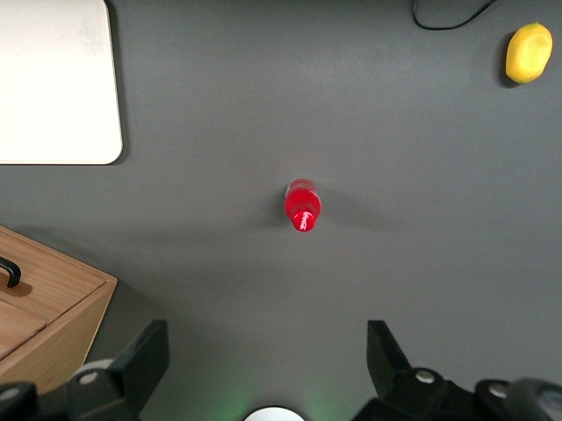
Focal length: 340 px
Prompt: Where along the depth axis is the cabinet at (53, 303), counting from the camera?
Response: 50.5 cm

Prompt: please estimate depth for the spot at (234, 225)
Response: 60.9 cm

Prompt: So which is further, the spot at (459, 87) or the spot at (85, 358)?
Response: the spot at (85, 358)

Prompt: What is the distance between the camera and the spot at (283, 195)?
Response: 59.4 cm

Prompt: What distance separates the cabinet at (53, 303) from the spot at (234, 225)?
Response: 30.1 cm

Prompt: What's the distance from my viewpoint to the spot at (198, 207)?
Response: 60.1 cm

